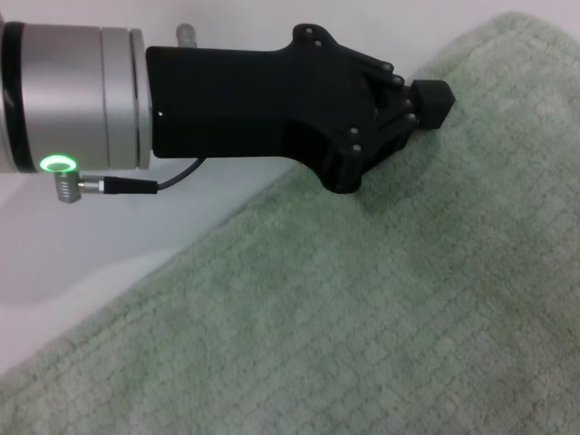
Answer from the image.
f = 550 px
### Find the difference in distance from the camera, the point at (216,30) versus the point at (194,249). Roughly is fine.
Roughly 8 centimeters

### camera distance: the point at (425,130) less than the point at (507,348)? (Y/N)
N

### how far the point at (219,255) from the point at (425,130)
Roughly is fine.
Roughly 12 centimeters

